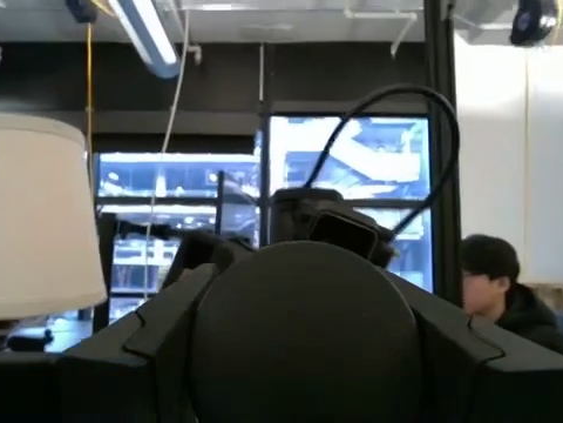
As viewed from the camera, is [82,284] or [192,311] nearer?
[192,311]

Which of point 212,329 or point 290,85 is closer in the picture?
point 212,329

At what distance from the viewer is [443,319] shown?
74 millimetres

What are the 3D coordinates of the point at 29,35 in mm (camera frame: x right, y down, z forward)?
(-2112, -1473, 3016)

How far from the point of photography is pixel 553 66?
294.9 cm

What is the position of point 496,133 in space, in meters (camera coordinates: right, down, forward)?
(1.587, -0.578, 2.928)

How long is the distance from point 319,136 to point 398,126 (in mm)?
703

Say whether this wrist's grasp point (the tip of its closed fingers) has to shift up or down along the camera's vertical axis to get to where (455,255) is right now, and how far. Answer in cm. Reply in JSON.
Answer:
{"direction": "down", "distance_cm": 4.7}

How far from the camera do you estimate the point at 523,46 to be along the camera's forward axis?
272.4cm

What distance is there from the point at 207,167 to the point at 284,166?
66.0cm

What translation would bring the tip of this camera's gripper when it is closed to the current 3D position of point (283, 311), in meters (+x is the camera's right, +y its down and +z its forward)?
(-0.002, 0.000, -0.034)

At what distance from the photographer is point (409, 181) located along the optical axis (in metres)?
3.334

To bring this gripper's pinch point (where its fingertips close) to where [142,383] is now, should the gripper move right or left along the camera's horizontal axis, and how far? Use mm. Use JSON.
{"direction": "left", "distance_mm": 23}

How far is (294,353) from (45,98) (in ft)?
12.303

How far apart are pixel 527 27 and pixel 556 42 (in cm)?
51.4

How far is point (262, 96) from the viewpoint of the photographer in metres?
3.201

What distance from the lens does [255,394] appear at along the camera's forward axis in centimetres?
7.1

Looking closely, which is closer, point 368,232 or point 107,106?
point 368,232

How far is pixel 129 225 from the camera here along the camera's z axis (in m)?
1.176

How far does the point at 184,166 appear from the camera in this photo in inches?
126.72

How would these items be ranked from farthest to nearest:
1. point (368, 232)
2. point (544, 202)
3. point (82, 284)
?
1. point (544, 202)
2. point (82, 284)
3. point (368, 232)

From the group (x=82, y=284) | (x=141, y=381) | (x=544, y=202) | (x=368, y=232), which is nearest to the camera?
(x=141, y=381)

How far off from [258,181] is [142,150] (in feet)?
3.409

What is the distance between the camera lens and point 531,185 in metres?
2.914

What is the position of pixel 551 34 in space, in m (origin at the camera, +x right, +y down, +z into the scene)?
(1.849, -1.213, 2.744)

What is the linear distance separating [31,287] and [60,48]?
3521 mm

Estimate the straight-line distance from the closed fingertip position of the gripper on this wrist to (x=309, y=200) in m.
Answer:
0.207
